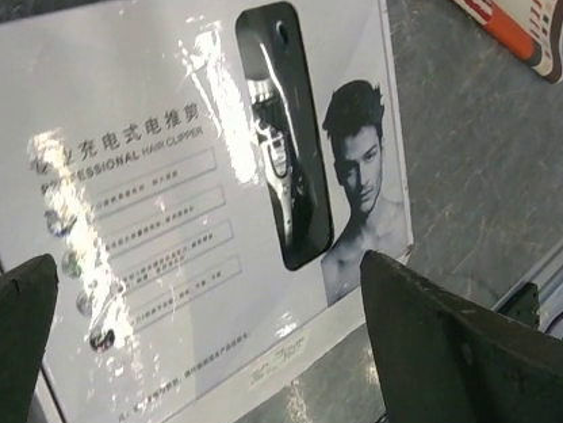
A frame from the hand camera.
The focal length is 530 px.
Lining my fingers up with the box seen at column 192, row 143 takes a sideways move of 0.3 inches to the left.
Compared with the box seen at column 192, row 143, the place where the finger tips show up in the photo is lower.
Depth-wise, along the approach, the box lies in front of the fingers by 4.2 inches.
